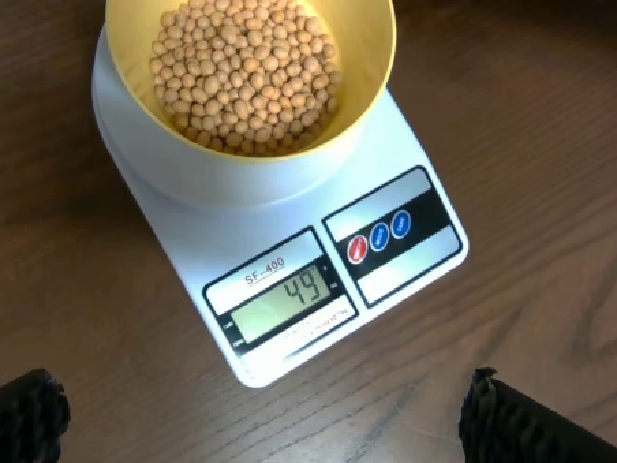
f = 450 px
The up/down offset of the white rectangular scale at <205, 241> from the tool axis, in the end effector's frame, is 0.026 meters down.
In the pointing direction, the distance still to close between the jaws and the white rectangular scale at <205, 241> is 0.136 meters.
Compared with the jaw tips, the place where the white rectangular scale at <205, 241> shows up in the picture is higher.
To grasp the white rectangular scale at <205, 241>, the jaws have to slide left.
